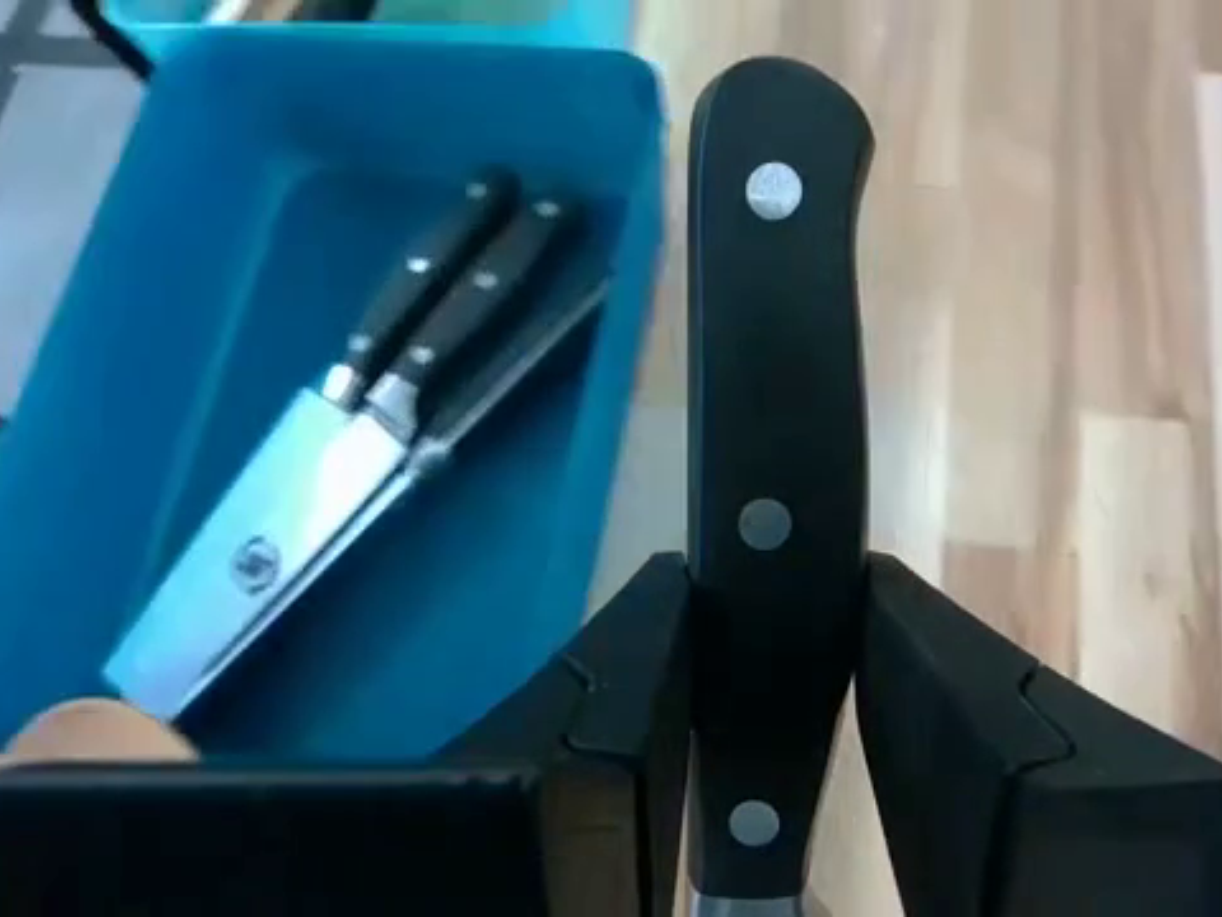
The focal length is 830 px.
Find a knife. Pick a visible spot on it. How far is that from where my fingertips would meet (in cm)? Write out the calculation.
Where the fingertips would meet: pixel (772, 611), depth ~ 11.0 cm
Knife: pixel (777, 126), depth ~ 9.0 cm
Ahead = object depth - fingertip depth = 9.0 - 11.0 = -2.0 cm
Right of the fingertips ~ -0.1 cm
Down from the fingertips ~ -5.6 cm
Distance = sqrt(ahead**2 + right**2 + down**2) = sqrt((-2.0)**2 + (-0.1)**2 + (-5.6)**2) = 5.9 cm
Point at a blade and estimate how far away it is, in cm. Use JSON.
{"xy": [324, 459], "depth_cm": 29.9}
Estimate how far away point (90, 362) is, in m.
0.285
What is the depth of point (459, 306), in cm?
30.4
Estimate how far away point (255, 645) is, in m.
0.295
